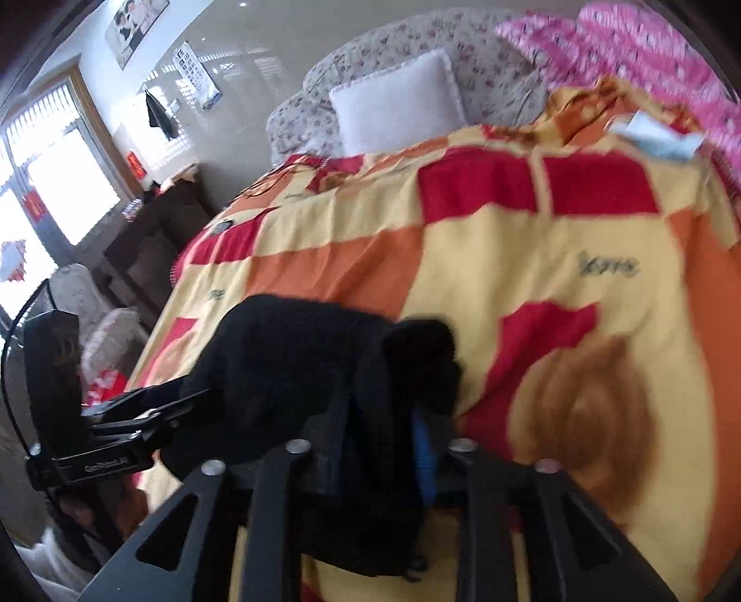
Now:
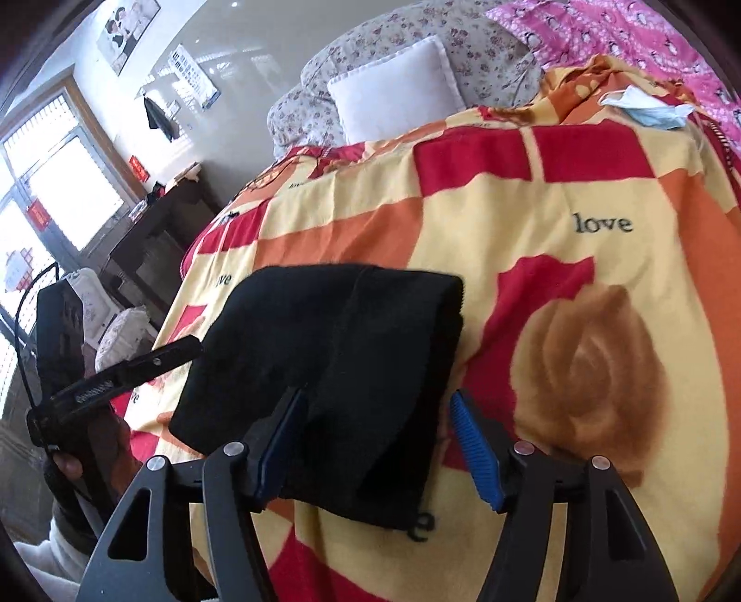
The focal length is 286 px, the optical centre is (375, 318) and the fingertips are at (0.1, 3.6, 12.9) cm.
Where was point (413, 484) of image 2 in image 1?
[408, 528]
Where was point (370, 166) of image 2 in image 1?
[371, 186]
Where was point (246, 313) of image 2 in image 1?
[238, 343]
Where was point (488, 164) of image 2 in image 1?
[495, 194]
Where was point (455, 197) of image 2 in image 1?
[459, 228]
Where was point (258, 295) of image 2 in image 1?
[250, 324]
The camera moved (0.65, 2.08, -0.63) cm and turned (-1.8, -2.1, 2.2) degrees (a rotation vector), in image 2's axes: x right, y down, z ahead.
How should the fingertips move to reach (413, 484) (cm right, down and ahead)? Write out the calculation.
Same point in image 1: (408, 528)
Lens distortion: too large to triangulate
Depth by eye ≈ 11.6 cm
Right of the camera ≈ 1.8 cm
Down from the camera ≈ 7.7 cm
From the fingertips = (right, down, depth) - fingertips = (1.8, 7.7, 11.6) - (0.1, 3.6, 12.9) = (1.7, 4.1, -1.3) cm
Would the fingertips close on that exact spot? no
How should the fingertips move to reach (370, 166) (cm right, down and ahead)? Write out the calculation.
Same point in image 1: (371, 186)
Lens distortion: too large to triangulate
Depth by eye ≈ 29.4 cm
Right of the camera ≈ -0.6 cm
Down from the camera ≈ -17.5 cm
From the fingertips = (right, down, depth) - fingertips = (-0.6, -17.5, 29.4) - (0.1, 3.6, 12.9) = (-0.7, -21.1, 16.5) cm
Would the fingertips close on that exact spot? no
